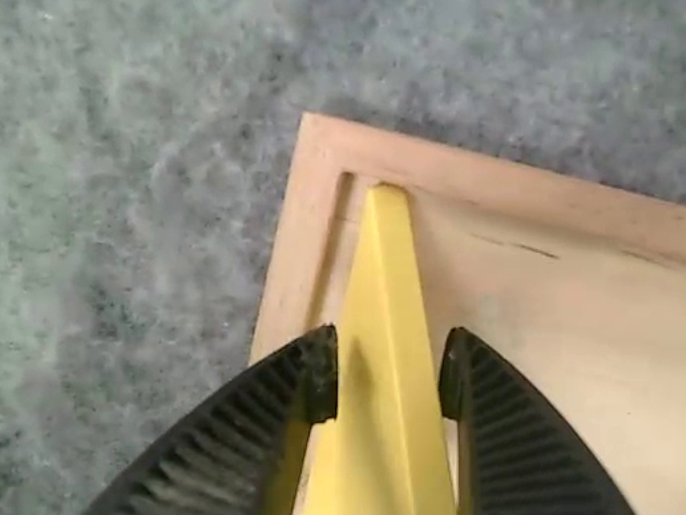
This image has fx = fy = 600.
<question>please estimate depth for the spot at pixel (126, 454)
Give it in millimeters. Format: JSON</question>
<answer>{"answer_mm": 158}</answer>
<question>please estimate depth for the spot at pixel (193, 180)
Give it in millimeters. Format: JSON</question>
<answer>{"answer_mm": 140}</answer>
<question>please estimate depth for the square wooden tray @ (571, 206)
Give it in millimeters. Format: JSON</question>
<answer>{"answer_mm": 118}</answer>
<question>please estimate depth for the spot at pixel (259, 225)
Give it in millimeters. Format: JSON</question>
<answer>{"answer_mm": 139}</answer>
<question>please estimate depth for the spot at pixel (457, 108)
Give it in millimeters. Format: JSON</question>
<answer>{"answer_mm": 127}</answer>
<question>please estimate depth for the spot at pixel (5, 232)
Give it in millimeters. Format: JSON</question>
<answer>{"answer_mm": 151}</answer>
